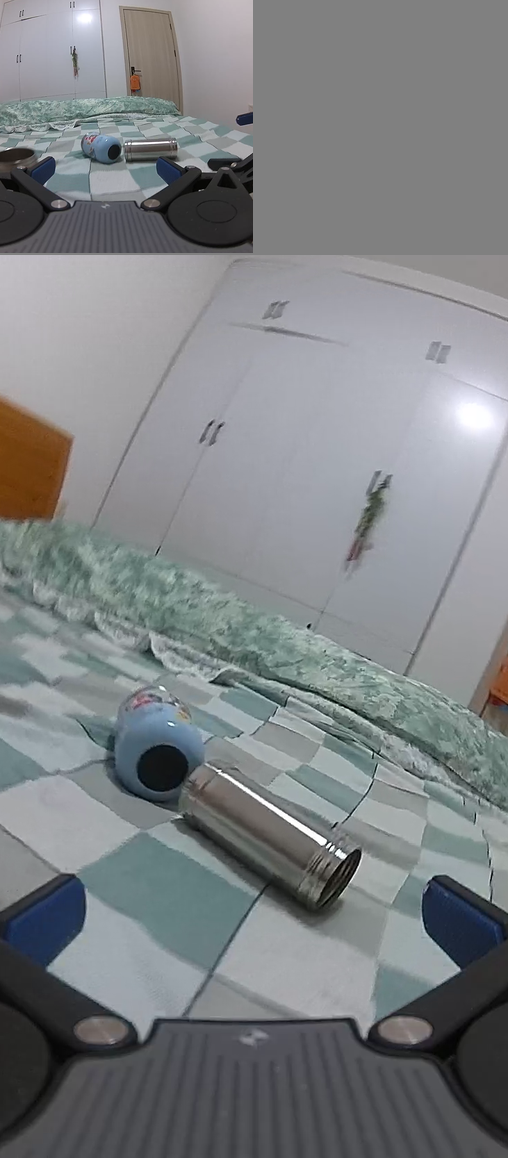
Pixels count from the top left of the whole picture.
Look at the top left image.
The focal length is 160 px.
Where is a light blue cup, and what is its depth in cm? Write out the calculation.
Location: (101, 150)
Edge pixels: (97, 161), (103, 134)
Apparent span = sqrt((103 - 97)^2 + (161 - 134)^2) = 28 px
Real span ≈ 7.9 cm
Depth = focal length * real span / apparent span = 160 * 7.9 / 28 = 45.1 cm
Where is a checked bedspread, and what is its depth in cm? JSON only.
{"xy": [117, 181], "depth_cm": 33.4}
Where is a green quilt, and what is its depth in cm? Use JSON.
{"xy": [73, 108], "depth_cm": 110.7}
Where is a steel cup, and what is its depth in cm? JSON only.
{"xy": [150, 149], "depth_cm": 42.6}
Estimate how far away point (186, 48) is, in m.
2.08
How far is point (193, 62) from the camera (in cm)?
196.9
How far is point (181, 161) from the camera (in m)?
0.39
